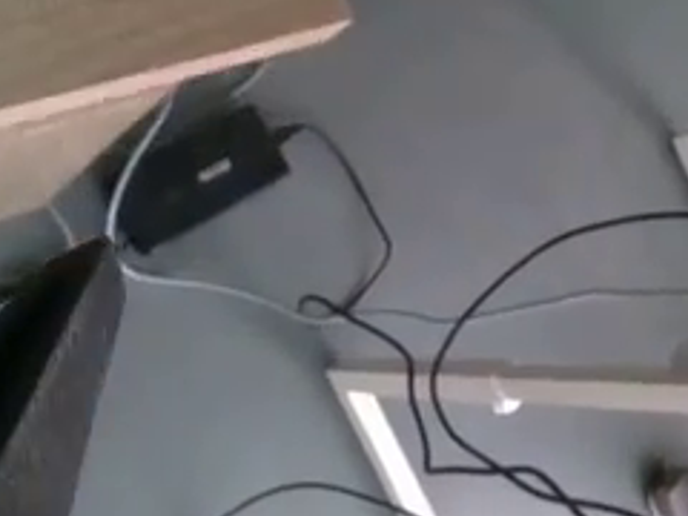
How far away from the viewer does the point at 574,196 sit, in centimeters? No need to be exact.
145
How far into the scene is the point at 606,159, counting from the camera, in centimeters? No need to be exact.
149
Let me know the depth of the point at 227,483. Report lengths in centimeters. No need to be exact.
116
